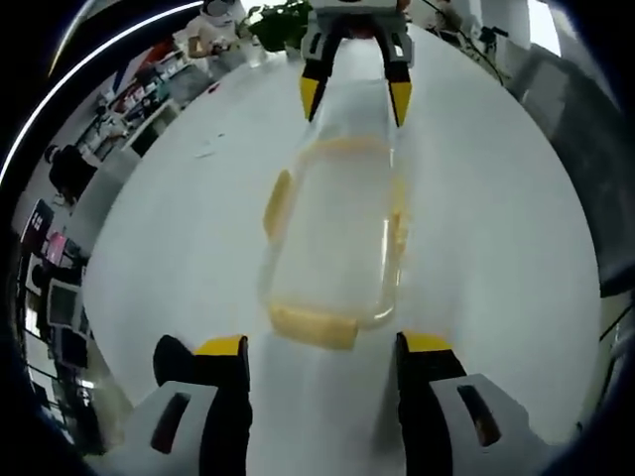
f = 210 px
The range from the camera to the round white table seen at (496,258) is 5.0in.
Comparing the surface at (195,125) and the end latch seen at (314,324), the more distant object is the surface at (195,125).
Depth-wise, the surface at (379,219) exceeds the surface at (321,396) by 2.0in.
Comparing the surface at (271,368) with the surface at (161,334), the nearer to the camera is the surface at (271,368).
Relative to the camera, the surface at (409,319) sits at a depth of 5.1in.
Looking through the camera, the surface at (341,405) is about 4.4in away.
Taking depth into account, the round white table seen at (496,258) and the end latch seen at (314,324) are 6.1in apart.
